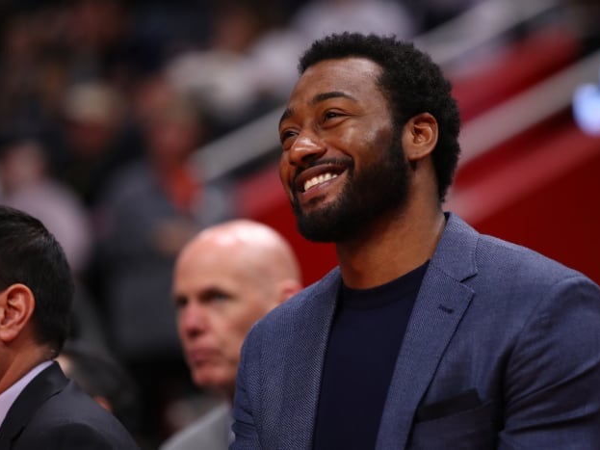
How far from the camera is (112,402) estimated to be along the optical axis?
277 inches

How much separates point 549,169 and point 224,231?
5.22m

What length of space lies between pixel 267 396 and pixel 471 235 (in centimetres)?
56

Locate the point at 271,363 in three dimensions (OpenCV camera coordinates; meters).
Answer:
(-0.06, 0.29, 5.12)

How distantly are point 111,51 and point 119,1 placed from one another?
3.07ft

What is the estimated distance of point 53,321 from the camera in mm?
5325

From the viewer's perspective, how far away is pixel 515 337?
437 cm

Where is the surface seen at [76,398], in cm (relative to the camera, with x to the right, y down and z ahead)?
(-47, 37, 511)

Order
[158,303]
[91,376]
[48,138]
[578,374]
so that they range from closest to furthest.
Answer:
[578,374], [91,376], [158,303], [48,138]

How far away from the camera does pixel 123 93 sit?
16689 mm

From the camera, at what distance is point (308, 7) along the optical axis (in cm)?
1695

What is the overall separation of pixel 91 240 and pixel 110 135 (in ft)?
4.81

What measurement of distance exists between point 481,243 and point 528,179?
25.9ft

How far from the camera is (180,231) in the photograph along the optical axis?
12282 millimetres

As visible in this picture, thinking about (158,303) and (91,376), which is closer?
(91,376)

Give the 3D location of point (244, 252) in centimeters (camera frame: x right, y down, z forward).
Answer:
(-17, 9, 753)

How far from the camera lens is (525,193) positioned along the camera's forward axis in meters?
12.5

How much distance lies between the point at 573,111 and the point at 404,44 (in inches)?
339

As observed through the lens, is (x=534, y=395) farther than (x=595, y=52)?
No

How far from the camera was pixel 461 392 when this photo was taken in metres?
4.38

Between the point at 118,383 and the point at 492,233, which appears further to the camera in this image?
the point at 492,233

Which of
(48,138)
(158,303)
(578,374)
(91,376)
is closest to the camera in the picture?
(578,374)

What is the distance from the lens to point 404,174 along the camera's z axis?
4.82 metres
